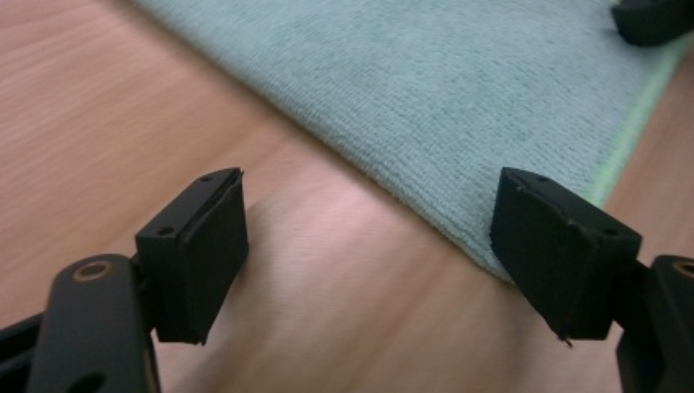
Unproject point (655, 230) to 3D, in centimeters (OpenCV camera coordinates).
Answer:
(9.5, 1.1, 10.8)

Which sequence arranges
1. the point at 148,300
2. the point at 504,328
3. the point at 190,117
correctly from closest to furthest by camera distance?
the point at 148,300 → the point at 504,328 → the point at 190,117

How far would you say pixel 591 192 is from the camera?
100 millimetres

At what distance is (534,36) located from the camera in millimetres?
128

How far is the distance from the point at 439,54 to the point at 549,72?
3.8 centimetres

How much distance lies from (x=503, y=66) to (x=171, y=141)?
114 mm

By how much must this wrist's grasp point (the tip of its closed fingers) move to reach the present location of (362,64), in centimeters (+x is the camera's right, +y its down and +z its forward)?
(-0.5, -4.9, 0.1)

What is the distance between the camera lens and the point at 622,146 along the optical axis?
4.68 inches

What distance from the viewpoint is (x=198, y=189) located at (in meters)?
0.079

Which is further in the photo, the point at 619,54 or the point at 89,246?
the point at 619,54

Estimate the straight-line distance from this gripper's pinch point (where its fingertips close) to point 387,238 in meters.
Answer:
0.010

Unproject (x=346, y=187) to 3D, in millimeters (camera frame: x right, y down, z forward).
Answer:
(0, -3, 111)

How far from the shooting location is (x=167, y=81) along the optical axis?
12.6 centimetres

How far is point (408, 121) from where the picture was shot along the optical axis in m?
0.104

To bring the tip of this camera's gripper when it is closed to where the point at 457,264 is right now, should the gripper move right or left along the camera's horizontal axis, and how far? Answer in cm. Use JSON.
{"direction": "right", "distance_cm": 2.2}

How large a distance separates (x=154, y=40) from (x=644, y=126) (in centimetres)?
18.1

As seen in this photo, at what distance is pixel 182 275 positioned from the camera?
0.064m

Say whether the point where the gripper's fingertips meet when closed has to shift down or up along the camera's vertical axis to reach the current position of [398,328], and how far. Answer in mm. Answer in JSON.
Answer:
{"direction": "down", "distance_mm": 29}

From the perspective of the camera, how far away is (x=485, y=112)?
0.354 ft

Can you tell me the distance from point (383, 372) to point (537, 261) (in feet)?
0.154

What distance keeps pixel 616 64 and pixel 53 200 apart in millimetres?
197

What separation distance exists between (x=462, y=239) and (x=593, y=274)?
0.040m

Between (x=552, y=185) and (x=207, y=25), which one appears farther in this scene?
(x=207, y=25)

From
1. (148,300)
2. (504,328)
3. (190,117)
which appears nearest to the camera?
(148,300)

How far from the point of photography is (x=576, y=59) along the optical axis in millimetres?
123

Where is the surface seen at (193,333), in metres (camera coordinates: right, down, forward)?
(-0.029, 0.026, 0.067)
